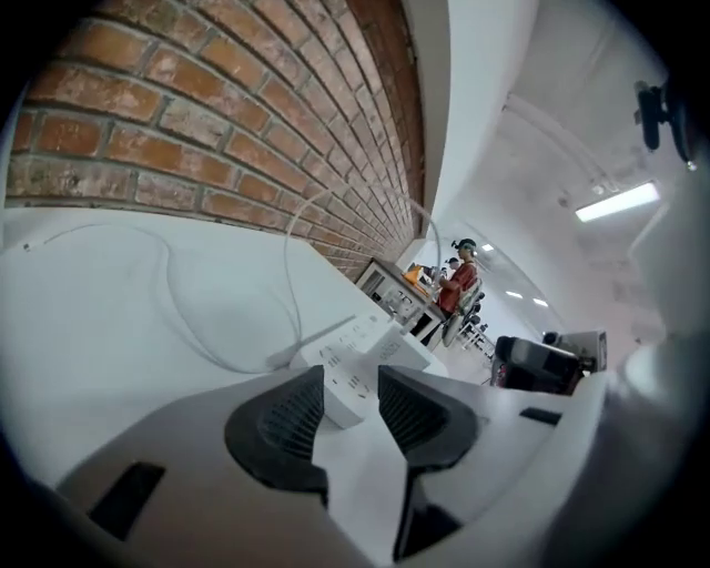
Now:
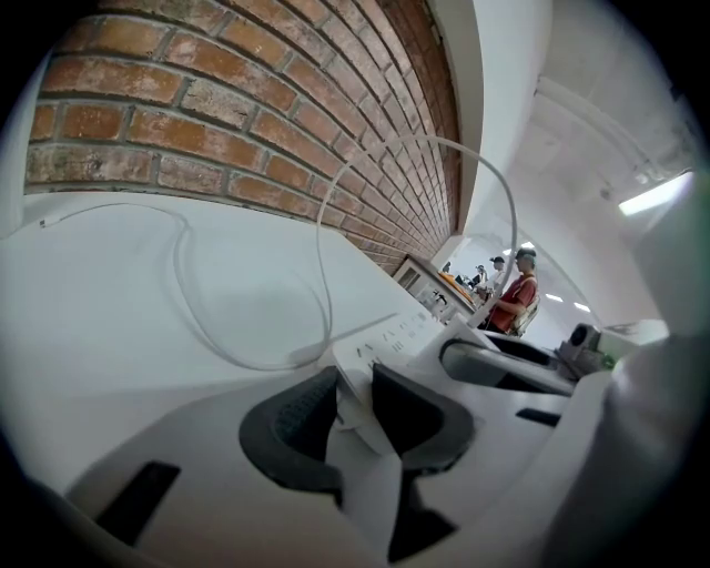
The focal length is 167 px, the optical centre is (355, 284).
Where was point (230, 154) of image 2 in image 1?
[204, 173]
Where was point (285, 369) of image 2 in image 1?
[266, 372]
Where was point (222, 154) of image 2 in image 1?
[197, 173]
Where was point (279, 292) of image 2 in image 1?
[254, 305]
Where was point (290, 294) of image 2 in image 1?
[263, 307]
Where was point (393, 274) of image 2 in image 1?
[358, 277]
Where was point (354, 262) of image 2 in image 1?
[319, 272]
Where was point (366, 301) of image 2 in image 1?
[329, 308]
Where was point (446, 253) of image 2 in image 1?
[410, 255]
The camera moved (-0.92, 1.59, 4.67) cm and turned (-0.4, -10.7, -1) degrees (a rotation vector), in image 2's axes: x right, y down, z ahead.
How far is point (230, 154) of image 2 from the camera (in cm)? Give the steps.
Match in image 1: (204, 173)
Lens distortion: too large to triangulate
Estimated depth ≈ 20.1 cm
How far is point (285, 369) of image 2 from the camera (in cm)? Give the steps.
Match in image 1: (266, 372)
Lens distortion: too large to triangulate
Estimated depth ≈ 11.3 cm
